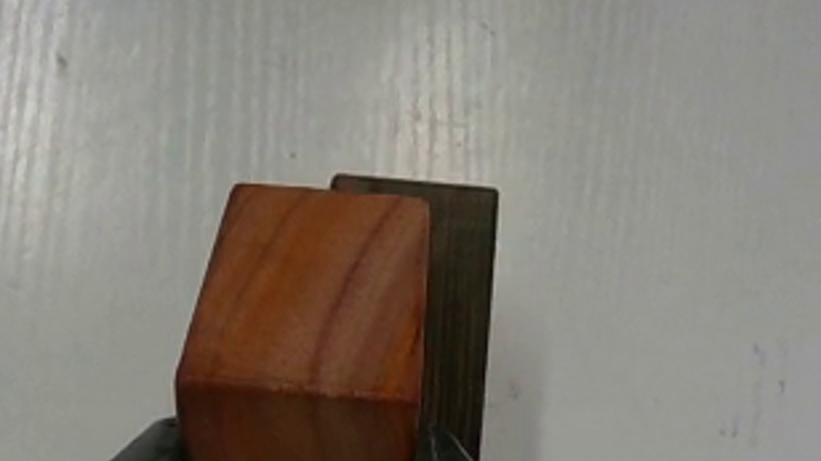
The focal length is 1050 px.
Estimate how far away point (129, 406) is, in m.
0.268
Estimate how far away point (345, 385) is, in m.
0.124
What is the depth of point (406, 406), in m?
0.124
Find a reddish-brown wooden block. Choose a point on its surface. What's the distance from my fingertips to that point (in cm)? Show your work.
Where the fingertips would meet: pixel (298, 447), depth ≈ 14.9 cm
Reddish-brown wooden block: pixel (299, 369), depth ≈ 12.5 cm
Forward = object depth - fingertip depth = 12.5 - 14.9 = -2.4 cm
Right of the fingertips ≈ 0.1 cm
Down from the fingertips ≈ -1.2 cm
Straight-line distance = sqrt(forward^2 + right^2 + down^2) = sqrt((-2.4)^2 + 0.1^2 + (-1.2)^2) = 2.7 cm
